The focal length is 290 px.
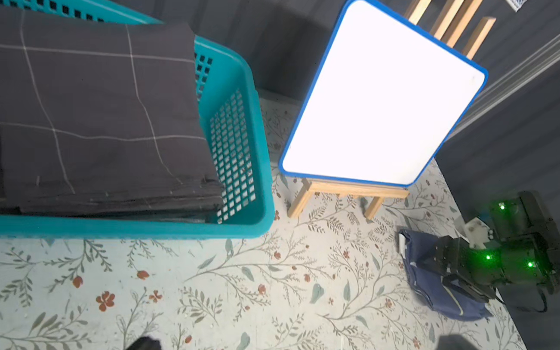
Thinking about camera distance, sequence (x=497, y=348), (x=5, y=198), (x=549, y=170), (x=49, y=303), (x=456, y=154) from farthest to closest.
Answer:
(x=456, y=154), (x=549, y=170), (x=497, y=348), (x=49, y=303), (x=5, y=198)

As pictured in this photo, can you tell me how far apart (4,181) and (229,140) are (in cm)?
22.8

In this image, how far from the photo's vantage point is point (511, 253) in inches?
16.28

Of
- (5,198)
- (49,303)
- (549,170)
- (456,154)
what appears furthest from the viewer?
(456,154)

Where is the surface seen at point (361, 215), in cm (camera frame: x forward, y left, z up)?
(54.8, -15.9, -7.3)

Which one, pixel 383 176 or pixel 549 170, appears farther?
pixel 549 170

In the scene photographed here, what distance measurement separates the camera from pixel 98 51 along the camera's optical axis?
1.032 ft

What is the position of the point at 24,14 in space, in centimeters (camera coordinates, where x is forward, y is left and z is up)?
(29.6, 24.4, 14.4)

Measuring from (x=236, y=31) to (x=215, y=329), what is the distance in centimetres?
42.7

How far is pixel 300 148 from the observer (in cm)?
36.9

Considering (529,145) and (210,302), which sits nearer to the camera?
(210,302)

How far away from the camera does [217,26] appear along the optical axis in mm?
488

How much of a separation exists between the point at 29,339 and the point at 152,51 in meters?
0.281

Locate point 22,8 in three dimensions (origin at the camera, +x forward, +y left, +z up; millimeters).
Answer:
(301, 250, 152)

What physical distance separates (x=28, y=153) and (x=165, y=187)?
103 millimetres

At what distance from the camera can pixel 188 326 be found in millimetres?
313

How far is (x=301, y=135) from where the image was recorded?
1.177ft

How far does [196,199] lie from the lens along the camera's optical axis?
30.8 cm

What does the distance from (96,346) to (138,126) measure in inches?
7.98

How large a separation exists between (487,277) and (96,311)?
0.543 meters

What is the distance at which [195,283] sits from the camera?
339 millimetres

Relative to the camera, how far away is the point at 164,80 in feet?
1.140

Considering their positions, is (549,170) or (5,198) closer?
(5,198)
